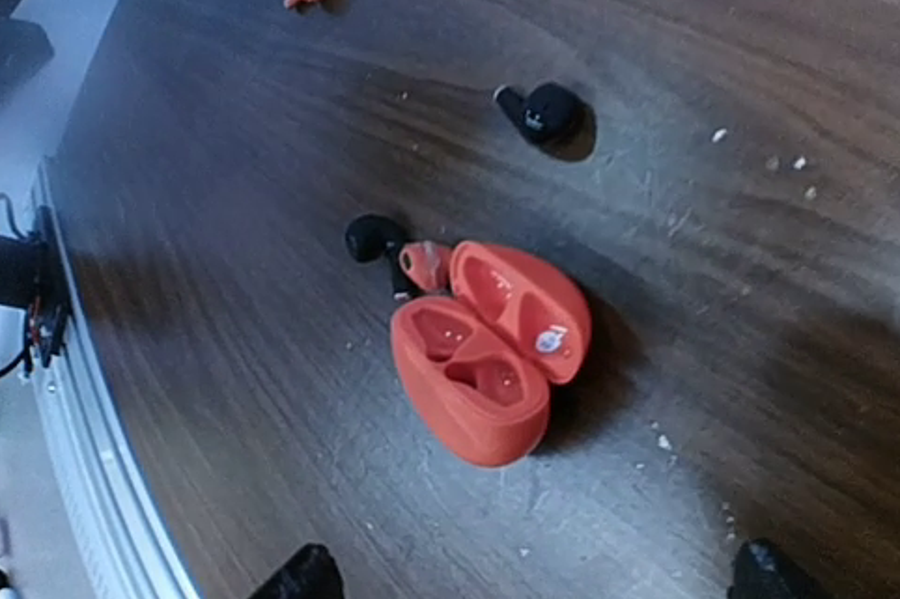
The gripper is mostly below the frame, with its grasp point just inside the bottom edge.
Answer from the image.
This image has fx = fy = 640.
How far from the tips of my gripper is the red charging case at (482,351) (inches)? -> 2.6
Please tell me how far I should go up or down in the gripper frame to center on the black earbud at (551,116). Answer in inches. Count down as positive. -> -2.0
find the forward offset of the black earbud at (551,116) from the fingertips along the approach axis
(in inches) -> 4.1
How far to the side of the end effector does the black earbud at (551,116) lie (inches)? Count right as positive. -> 0.2
